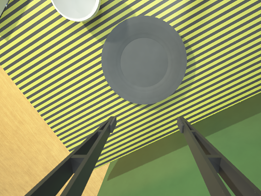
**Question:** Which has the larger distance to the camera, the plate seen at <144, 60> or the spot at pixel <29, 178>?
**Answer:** the spot at pixel <29, 178>

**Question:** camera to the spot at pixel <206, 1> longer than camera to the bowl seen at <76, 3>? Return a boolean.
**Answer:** false

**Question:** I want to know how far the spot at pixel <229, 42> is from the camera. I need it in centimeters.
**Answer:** around 32 cm

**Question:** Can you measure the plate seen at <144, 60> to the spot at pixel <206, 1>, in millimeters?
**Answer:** around 205 mm

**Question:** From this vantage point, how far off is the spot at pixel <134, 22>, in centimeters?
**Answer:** around 33 cm

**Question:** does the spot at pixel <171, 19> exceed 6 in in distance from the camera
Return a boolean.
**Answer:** true

